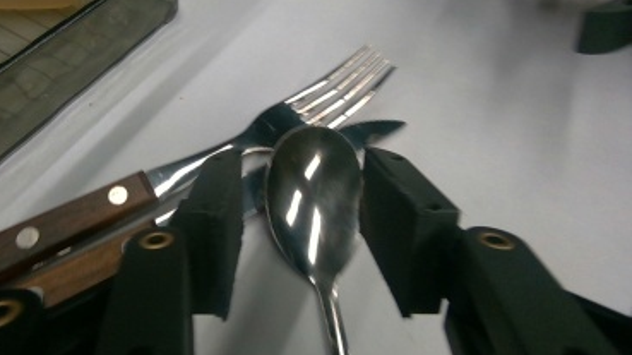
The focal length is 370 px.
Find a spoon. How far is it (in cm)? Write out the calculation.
Pixel: (312, 175)
Edges: (278, 243), (353, 243)
Size in the image = 353 - 278 = 75 px
Real size ≈ 2.2 cm
Depth = focal length · real size / size in the image = 370 · 2.2 / 75 = 10.9 cm
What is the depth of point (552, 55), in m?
0.204
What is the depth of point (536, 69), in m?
0.196
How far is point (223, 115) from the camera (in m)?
0.152
